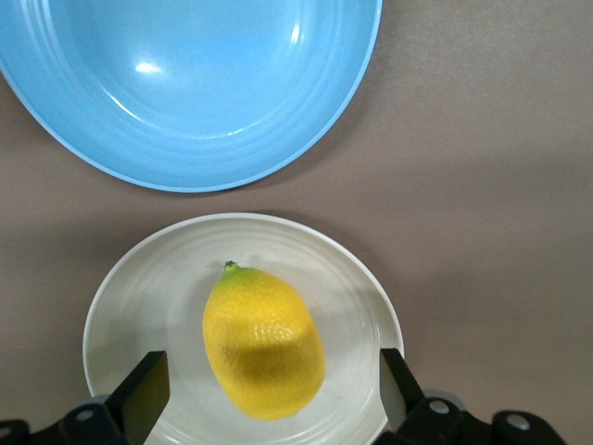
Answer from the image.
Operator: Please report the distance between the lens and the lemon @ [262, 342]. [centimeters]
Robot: 17.3
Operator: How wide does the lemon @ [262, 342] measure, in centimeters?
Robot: 5.7
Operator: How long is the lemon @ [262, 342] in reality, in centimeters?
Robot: 8.5
